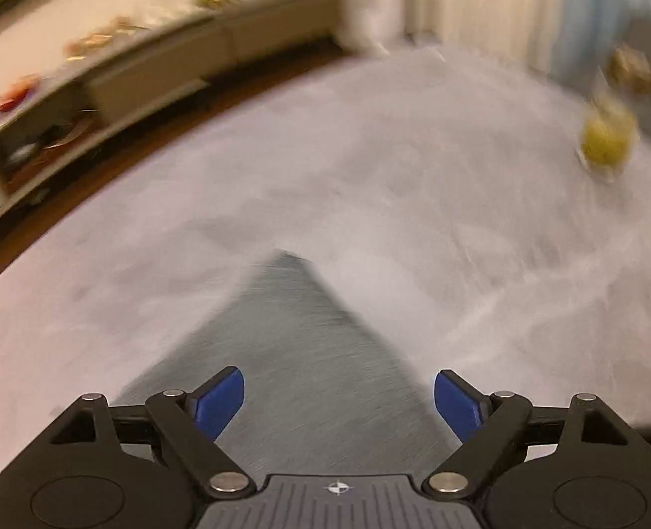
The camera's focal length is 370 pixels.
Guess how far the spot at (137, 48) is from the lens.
about 110 centimeters

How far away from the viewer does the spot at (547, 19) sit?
about 118 centimeters

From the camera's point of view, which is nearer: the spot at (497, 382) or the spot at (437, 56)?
the spot at (497, 382)

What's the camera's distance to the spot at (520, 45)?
about 139 centimeters

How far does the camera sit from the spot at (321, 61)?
about 166 centimeters

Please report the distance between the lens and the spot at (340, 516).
about 5 centimeters

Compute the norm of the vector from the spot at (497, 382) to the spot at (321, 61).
about 180 centimeters

